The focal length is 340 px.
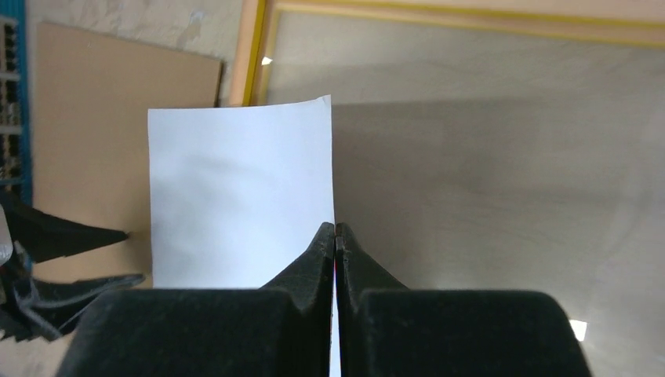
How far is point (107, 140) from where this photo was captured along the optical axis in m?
0.370

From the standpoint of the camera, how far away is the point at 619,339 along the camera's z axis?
0.182 m

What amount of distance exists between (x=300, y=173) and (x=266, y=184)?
3.2cm

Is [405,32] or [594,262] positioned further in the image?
[405,32]

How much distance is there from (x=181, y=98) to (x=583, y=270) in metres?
0.331

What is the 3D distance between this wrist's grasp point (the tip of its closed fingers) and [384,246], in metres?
0.096

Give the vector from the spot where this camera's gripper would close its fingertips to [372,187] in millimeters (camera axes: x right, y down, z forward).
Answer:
(25, -20, 86)

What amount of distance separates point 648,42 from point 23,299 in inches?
16.89

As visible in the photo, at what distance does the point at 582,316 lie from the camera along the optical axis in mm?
188

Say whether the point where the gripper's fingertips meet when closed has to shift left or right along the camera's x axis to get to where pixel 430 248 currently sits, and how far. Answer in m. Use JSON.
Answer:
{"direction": "right", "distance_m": 0.061}

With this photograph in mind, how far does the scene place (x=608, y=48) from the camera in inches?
6.67

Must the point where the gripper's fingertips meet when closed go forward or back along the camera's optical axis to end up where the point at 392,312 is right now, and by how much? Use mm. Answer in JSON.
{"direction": "back", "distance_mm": 117}

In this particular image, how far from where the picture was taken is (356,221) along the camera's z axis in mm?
244

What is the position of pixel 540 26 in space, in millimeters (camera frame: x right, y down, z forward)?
(106, -88, 176)

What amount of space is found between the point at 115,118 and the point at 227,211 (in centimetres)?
18.6

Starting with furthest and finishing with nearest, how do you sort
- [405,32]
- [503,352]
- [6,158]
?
[6,158], [405,32], [503,352]

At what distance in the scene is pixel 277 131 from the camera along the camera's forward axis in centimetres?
25.3

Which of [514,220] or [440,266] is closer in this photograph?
[514,220]

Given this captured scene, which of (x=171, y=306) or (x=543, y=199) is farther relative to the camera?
(x=543, y=199)

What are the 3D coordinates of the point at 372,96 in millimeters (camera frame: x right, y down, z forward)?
(22, -65, 228)

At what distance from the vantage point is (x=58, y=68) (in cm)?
39.9

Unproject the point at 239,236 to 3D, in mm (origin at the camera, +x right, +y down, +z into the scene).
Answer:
(-83, 36, 285)

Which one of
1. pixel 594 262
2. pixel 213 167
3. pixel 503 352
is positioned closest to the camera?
pixel 503 352

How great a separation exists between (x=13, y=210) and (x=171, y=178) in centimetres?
11.3

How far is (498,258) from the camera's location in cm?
20.5

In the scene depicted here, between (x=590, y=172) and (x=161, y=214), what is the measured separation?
339mm

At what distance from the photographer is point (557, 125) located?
18.3cm
